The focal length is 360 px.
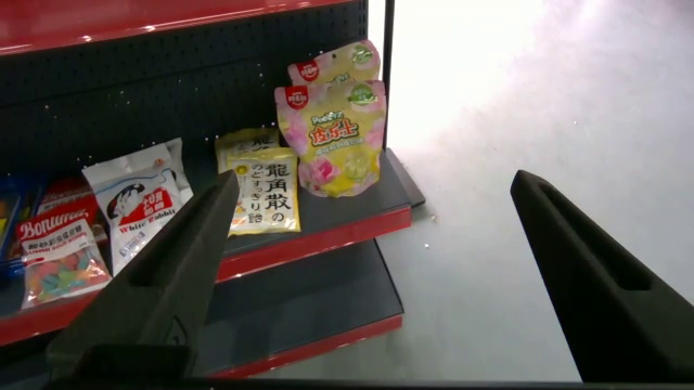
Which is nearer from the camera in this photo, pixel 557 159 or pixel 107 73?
pixel 107 73

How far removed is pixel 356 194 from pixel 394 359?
590mm

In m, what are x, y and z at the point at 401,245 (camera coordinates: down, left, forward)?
(0.173, -0.182, 1.232)

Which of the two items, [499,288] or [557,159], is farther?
[557,159]

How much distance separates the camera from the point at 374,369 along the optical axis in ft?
3.293

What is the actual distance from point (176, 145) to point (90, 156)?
0.550 feet

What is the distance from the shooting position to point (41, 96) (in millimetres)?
608

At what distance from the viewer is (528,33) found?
2015 mm

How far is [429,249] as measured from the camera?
4.030 ft

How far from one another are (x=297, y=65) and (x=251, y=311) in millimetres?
670

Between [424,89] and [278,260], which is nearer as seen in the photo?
[278,260]

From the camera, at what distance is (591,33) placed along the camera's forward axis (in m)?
2.029

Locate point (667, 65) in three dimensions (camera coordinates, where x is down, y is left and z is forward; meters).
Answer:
(-0.675, -1.660, 1.897)

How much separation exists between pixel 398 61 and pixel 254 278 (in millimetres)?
1343

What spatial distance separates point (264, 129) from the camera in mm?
785

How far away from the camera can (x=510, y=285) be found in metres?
1.170

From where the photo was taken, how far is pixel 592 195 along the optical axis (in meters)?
1.433

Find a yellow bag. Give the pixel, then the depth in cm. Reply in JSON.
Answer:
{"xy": [260, 190], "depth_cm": 65.2}

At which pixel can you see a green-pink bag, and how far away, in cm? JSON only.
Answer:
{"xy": [331, 130], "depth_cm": 58.6}
